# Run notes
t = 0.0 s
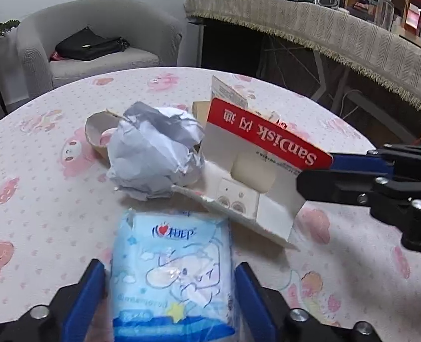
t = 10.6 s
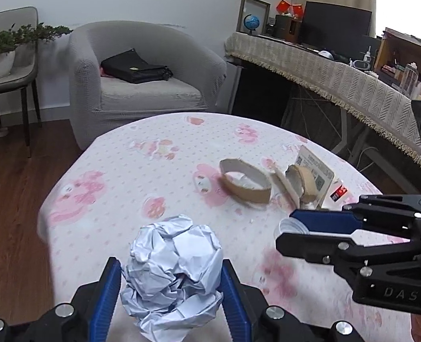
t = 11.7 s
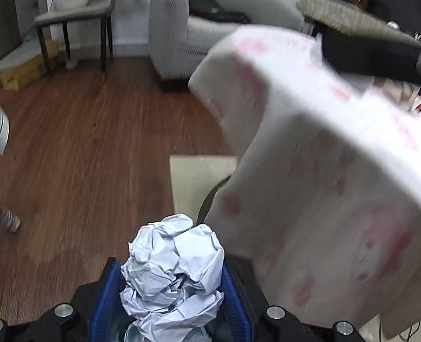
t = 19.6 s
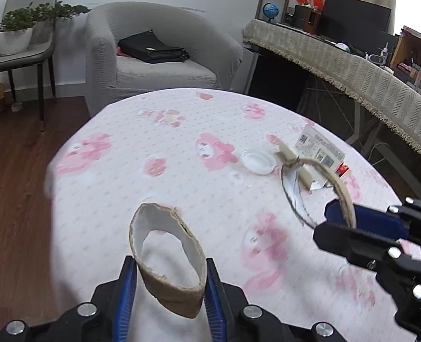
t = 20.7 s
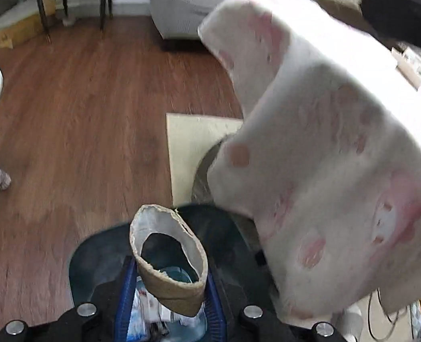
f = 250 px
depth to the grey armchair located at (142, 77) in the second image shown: 43.6 inches
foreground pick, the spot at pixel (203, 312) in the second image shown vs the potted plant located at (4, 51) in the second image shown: The spot at pixel (203, 312) in the second image shown
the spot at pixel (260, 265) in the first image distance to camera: 5.1 inches
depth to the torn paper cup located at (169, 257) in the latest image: 18.8 inches
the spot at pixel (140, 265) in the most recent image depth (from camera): 4.1 inches
